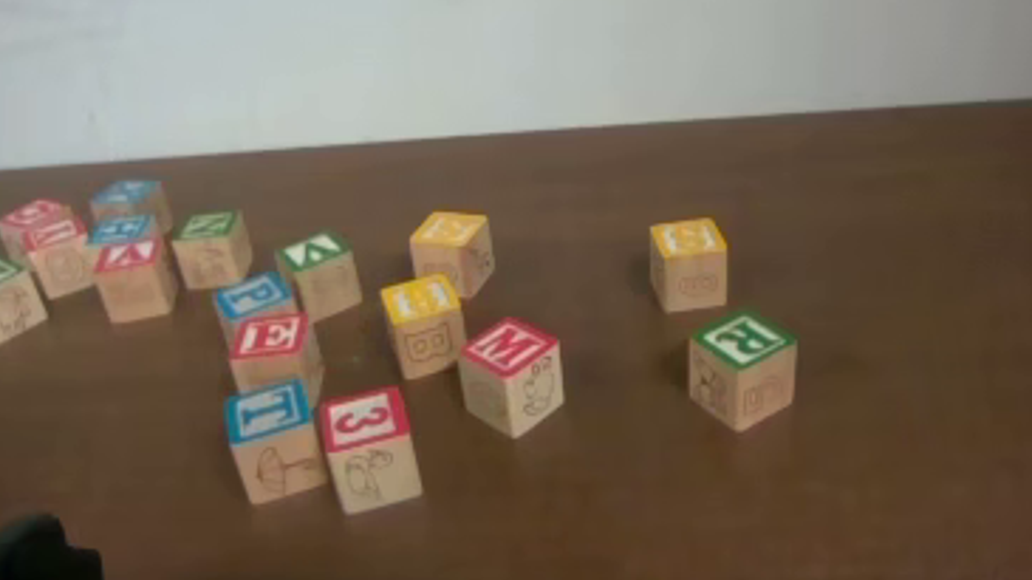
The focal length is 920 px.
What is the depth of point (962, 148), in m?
0.549
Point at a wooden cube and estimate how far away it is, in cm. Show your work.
Pixel: (513, 383)
Edges: (467, 408), (557, 344)
Span in pixels = sqrt((557 - 467)^2 + (408 - 344)^2) = 110 px
Actual span ≈ 4.6 cm
Distance = focal length * actual span / span in pixels = 920 * 4.6 / 110 = 38.5 cm
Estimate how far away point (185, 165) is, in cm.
64.1
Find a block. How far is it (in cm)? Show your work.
Pixel: (745, 349)
Edges: (691, 395), (795, 343)
Span in pixels = sqrt((795 - 691)^2 + (395 - 343)^2) = 116 px
Actual span ≈ 4.6 cm
Distance = focal length * actual span / span in pixels = 920 * 4.6 / 116 = 36.5 cm
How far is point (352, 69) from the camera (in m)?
0.615
